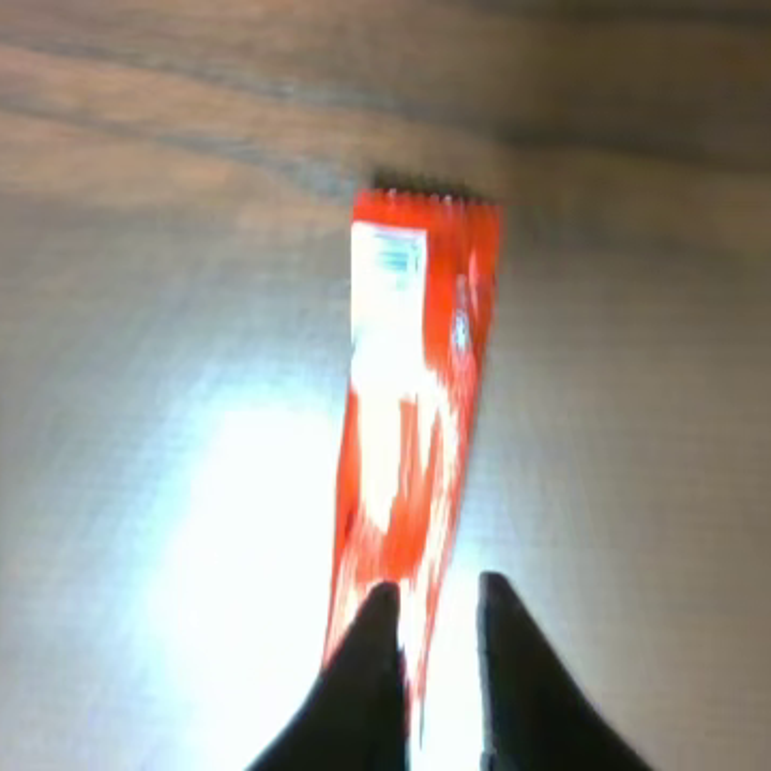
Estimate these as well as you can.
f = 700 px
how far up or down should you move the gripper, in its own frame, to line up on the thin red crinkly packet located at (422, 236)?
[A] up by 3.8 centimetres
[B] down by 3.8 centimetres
A

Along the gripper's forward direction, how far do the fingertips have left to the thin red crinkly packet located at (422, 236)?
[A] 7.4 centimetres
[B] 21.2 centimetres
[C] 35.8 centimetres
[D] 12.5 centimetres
A

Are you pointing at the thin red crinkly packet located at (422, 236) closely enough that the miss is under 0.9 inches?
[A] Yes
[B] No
B

